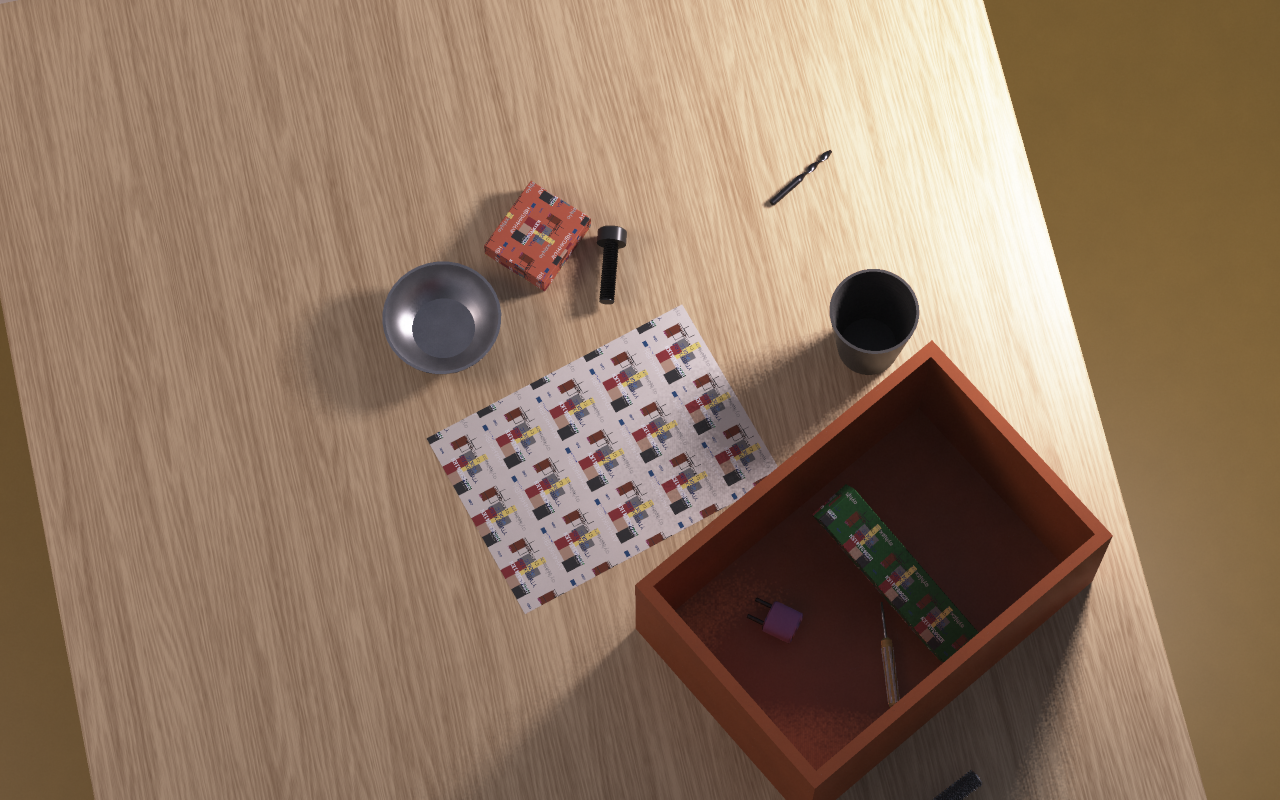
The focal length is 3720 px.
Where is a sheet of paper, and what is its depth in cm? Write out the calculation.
Pixel: (603, 458)
Edges: (476, 525), (731, 389)
Span in the image = √((731 − 476)² + (525 − 389)²) = 289 px
Physical span ≈ 29.5 cm
Depth = focal length × physical span / span in the image = 3720 × 29.5 / 289 = 379.7 cm
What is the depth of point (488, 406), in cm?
377.8
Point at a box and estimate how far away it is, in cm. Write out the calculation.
Pixel: (895, 573)
Edges: (830, 498), (959, 647)
Span in the image = √((959 − 830)² + (647 − 498)²) = 197 px
Physical span ≈ 19.8 cm
Depth = focal length × physical span / span in the image = 3720 × 19.8 / 197 = 373.9 cm
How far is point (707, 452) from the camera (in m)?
3.763
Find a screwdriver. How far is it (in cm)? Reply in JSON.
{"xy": [889, 665], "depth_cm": 368.1}
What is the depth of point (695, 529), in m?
3.739
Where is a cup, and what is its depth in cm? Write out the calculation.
Pixel: (872, 319)
Edges: (864, 270), (887, 368)
Span in the image = √((887 − 864)² + (368 − 270)²) = 101 px
Physical span ≈ 10.0 cm
Depth = focal length × physical span / span in the image = 3720 × 10.0 / 101 = 368.3 cm
